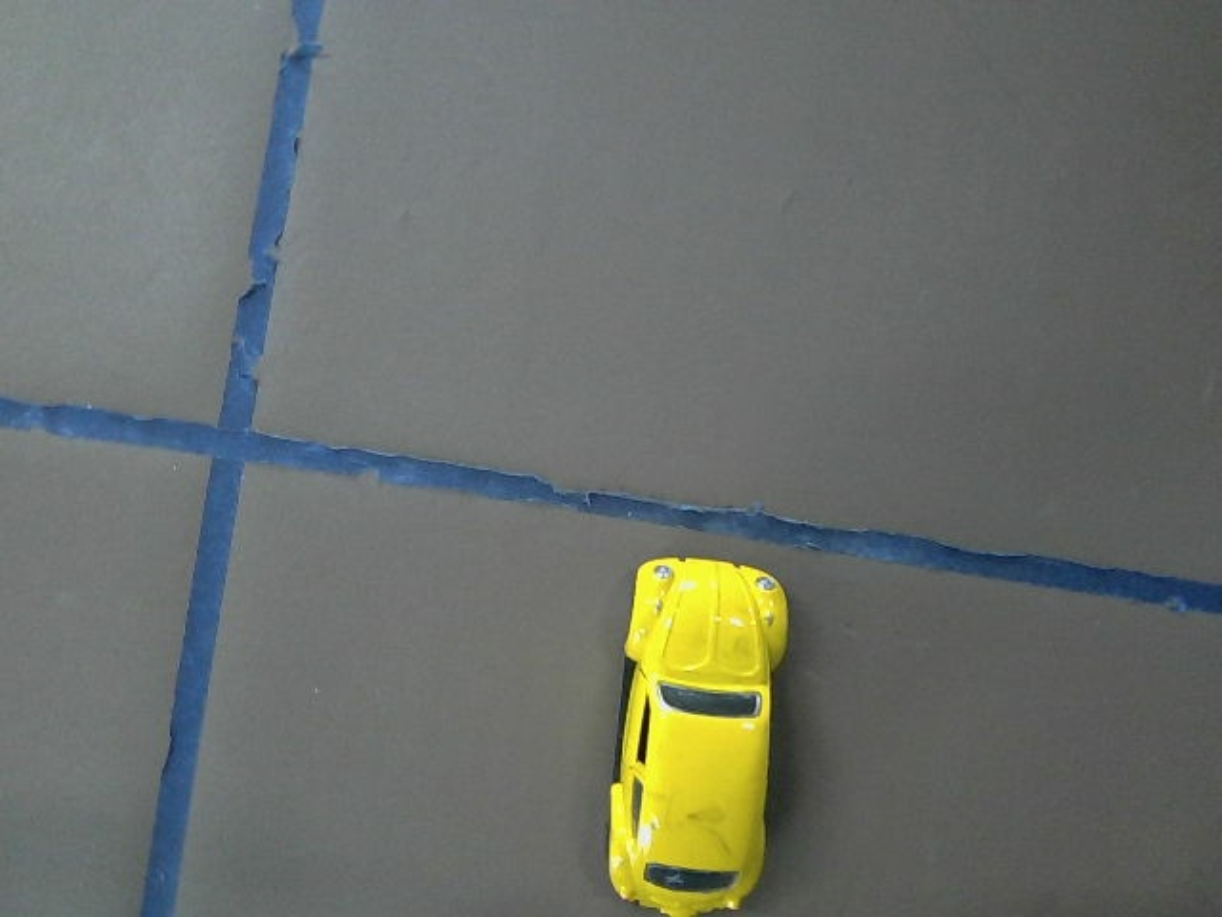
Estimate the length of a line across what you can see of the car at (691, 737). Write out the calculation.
Physical size ≈ 4.6 cm
Edges: (619, 730), (767, 746)
Size in pixels = √((767 − 619)² + (746 − 730)²) = 149 px
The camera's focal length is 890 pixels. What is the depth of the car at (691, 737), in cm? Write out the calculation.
Depth = focal length × physical size ÷ size in pixels = 890 × 4.6 ÷ 149 = 27.5 cm
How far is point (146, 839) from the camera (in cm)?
27.5
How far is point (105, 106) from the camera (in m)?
0.283
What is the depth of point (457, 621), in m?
0.283
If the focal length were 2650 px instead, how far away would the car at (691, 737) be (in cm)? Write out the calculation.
Depth = focal length × physical size ÷ size in pixels = 2650 × 4.6 ÷ 149 = 81.8 cm
